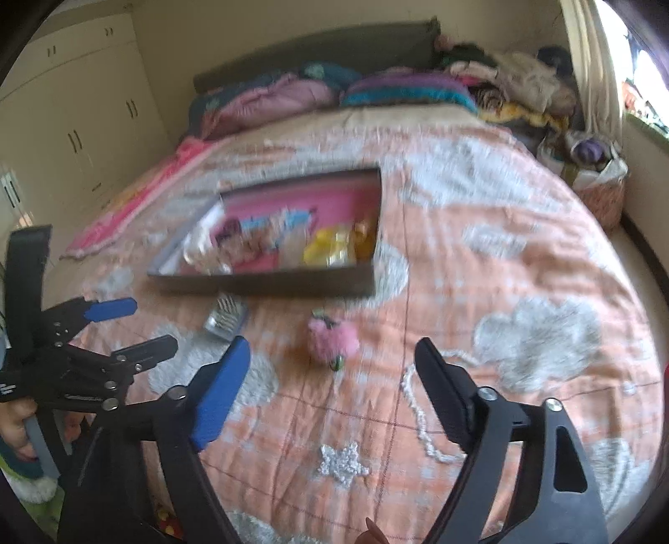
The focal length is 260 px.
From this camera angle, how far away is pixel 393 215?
320 millimetres

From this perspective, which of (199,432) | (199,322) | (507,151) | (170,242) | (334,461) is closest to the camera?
(199,432)

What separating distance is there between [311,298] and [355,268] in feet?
0.201

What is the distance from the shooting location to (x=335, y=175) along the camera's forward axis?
1.257 ft

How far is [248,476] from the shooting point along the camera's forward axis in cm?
13.9

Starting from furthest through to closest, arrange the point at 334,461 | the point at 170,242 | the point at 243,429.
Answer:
1. the point at 170,242
2. the point at 243,429
3. the point at 334,461

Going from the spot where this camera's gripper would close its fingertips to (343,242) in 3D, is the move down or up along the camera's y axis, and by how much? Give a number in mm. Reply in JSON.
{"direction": "up", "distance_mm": 66}

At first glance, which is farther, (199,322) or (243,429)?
(199,322)

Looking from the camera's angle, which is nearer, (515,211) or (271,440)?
(271,440)

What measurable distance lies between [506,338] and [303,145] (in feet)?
2.152

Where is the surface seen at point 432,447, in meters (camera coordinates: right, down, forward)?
(0.067, 0.115, 0.133)

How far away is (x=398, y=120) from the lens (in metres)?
0.732

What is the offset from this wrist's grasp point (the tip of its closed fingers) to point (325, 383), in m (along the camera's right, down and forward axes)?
(-0.006, 0.048, 0.057)

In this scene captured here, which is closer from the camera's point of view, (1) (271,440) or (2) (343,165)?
(1) (271,440)

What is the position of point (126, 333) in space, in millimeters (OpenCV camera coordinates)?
(-285, 82, 263)

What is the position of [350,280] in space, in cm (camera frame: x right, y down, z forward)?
(1.6, 0.5, 22.0)

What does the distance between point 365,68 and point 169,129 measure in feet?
7.359

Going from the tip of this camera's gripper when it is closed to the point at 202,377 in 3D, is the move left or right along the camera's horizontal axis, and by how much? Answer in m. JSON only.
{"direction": "left", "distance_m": 0.047}

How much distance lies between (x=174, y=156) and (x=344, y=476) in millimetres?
1768

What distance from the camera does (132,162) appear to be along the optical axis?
1844mm

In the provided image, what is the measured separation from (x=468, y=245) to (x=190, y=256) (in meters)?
0.331

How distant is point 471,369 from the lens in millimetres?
166

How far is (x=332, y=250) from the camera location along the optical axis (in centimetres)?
23.0

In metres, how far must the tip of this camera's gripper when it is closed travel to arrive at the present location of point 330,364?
0.062

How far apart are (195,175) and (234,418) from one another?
0.793m

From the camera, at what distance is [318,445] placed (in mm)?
151

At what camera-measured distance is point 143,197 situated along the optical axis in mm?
716
